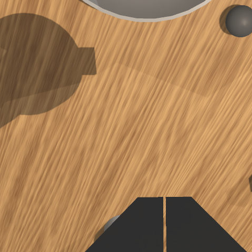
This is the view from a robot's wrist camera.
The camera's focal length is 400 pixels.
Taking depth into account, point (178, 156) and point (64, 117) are 142 millimetres apart.
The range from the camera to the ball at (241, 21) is 363 millimetres.
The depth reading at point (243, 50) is 408 millimetres.
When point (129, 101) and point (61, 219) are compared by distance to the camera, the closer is point (129, 101).
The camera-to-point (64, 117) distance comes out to 454 millimetres.
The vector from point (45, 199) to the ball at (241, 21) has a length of 321 millimetres.
